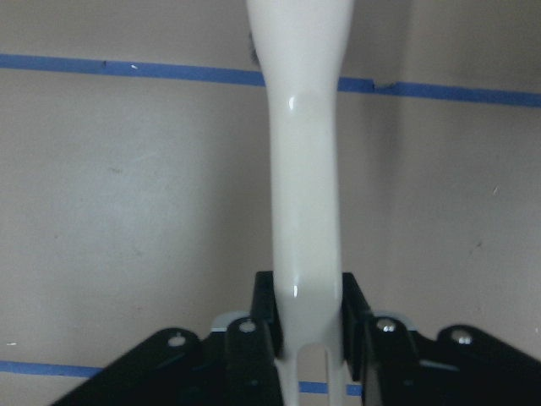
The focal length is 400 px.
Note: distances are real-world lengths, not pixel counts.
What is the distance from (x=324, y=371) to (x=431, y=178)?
16.6 cm

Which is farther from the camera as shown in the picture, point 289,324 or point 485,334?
point 289,324

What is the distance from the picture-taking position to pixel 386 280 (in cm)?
30.8

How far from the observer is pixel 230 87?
284mm

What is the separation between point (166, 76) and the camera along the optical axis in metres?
0.283

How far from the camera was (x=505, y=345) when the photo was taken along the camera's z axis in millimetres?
103

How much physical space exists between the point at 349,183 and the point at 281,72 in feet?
0.549

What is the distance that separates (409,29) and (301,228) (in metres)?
0.211

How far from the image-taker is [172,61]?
28.1 cm

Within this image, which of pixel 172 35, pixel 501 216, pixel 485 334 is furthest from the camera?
pixel 501 216

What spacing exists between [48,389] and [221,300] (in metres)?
0.163

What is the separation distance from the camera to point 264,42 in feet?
0.469

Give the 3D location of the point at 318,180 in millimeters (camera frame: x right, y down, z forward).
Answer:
(14, -7, 137)

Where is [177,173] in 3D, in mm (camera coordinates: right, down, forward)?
(-75, -21, 294)

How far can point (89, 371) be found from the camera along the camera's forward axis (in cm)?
32.0

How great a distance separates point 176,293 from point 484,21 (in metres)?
0.302

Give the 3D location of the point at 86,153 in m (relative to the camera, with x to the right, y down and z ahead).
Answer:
(-0.141, -0.036, 0.291)

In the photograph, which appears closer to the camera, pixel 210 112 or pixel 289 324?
pixel 289 324

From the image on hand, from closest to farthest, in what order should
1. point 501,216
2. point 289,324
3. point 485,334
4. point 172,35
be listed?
1. point 485,334
2. point 289,324
3. point 172,35
4. point 501,216

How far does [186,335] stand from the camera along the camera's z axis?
0.105 m

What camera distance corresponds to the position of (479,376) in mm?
99

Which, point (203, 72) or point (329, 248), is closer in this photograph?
point (329, 248)

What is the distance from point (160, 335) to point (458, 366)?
0.079m
